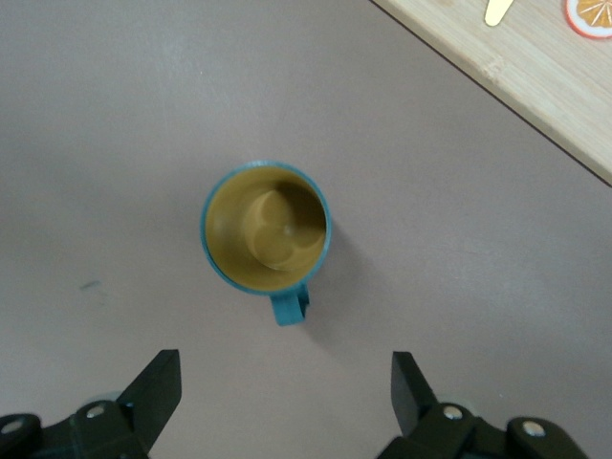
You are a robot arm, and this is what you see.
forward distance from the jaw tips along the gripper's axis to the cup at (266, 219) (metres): 0.165
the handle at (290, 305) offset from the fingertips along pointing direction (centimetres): 8.4
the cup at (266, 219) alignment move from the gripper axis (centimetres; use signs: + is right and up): [-2.7, 6.0]
